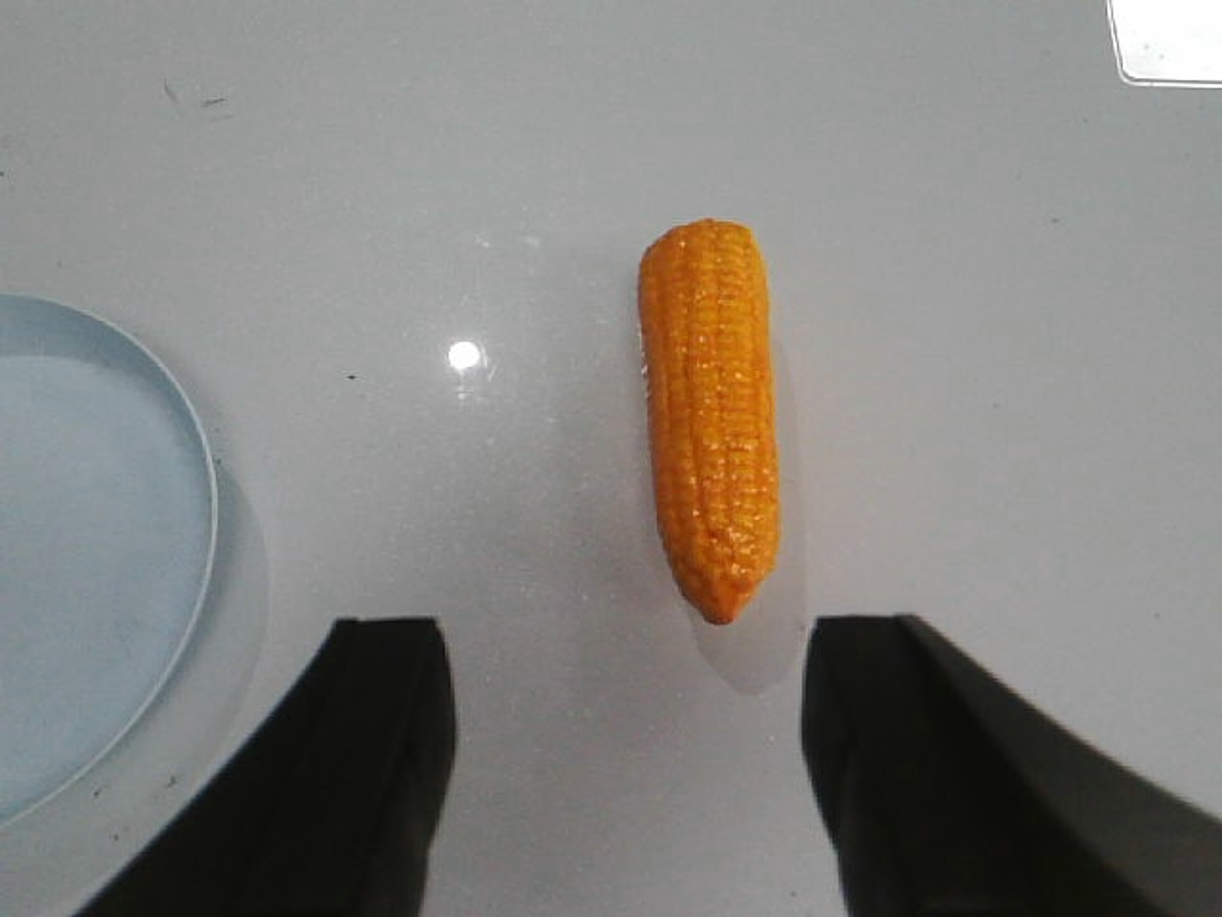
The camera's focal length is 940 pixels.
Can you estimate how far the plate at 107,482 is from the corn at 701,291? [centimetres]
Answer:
22.0 centimetres or so.
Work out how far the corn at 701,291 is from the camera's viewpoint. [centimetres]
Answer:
About 30.3 centimetres from the camera.
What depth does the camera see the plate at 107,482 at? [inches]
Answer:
Around 13.3 inches.
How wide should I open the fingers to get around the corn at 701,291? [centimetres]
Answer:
roughly 3.8 centimetres
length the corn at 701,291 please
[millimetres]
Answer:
131 millimetres.
